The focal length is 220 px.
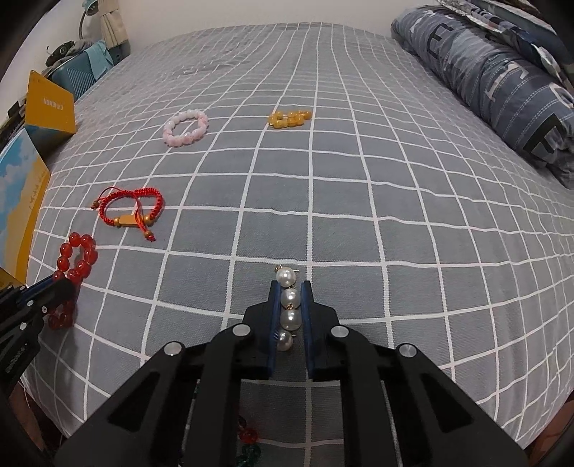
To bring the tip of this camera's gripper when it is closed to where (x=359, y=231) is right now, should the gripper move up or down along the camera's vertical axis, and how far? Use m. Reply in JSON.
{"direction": "up", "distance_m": 0.039}

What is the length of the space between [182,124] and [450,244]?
0.319 m

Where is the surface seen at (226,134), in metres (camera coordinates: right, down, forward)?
(-0.072, -0.108, 0.214)

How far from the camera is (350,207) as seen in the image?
0.163 metres

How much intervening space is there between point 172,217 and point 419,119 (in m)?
0.352

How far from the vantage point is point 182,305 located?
0.391 feet

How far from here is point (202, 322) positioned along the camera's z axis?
0.115 metres

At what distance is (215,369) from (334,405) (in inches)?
3.17

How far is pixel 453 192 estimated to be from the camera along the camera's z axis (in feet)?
0.586

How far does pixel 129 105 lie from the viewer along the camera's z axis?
1.033 ft

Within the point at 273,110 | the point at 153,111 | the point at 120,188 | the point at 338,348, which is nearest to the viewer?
the point at 338,348

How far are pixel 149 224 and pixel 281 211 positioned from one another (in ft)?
0.345

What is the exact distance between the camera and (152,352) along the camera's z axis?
0.327 feet

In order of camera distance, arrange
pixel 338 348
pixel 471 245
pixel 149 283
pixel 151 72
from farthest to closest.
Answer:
pixel 151 72 → pixel 471 245 → pixel 149 283 → pixel 338 348

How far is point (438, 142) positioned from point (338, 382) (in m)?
0.295

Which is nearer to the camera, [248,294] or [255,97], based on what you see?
[248,294]

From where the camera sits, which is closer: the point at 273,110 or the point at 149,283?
the point at 149,283

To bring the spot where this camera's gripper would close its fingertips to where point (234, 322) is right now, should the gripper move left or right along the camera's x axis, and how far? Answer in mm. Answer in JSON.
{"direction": "left", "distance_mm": 34}

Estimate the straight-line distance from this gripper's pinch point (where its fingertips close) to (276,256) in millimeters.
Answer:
27

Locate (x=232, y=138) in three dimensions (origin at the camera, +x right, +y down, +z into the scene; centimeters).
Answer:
(-6.3, -10.0, 20.9)

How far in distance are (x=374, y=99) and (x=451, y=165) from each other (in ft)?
0.589

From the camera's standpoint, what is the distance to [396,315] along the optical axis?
0.120m

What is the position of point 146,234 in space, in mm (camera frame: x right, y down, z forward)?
(-109, 0, 139)

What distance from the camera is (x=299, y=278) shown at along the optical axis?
0.132 m

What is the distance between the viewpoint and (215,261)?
13.6 cm

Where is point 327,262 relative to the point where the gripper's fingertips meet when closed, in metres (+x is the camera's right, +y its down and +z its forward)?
(0.021, -0.019, 0.009)
